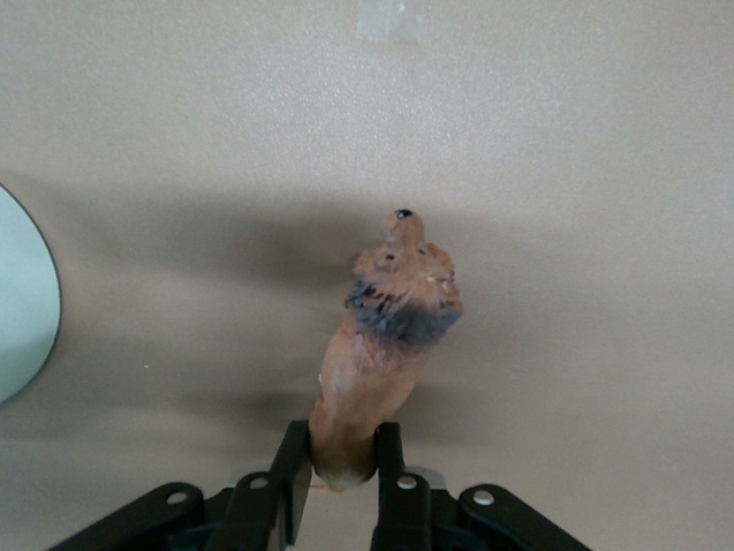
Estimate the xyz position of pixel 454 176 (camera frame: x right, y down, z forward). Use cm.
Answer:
(3.5, -3.9, 17.6)

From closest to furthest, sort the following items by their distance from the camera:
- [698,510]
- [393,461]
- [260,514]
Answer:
[260,514] → [393,461] → [698,510]

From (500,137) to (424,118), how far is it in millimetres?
31

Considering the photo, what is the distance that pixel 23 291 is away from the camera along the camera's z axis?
16.6 cm

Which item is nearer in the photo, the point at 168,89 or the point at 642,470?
the point at 168,89

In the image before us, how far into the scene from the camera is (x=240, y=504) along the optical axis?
4.20 inches

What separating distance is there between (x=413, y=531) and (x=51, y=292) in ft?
0.551

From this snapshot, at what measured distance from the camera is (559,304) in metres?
0.190

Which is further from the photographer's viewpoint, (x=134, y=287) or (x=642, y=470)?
(x=642, y=470)

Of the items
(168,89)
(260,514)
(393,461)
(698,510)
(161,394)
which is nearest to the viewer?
(260,514)

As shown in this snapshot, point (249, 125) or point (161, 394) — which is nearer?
point (249, 125)

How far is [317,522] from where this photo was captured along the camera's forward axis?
0.704 ft

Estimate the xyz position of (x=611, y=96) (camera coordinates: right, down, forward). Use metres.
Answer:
(0.094, -0.069, 0.170)

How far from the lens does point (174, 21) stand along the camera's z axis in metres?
0.160

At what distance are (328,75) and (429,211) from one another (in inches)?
2.51

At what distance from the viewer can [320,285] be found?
18.6 cm

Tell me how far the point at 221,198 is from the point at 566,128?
0.451 feet

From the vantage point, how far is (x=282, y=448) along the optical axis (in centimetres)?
14.0

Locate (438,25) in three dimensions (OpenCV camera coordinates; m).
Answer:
(0.026, -0.091, 0.163)

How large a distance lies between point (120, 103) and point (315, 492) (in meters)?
0.177

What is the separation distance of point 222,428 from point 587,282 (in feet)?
0.565

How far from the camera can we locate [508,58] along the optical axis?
6.53 inches

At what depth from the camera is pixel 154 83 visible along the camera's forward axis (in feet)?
0.543
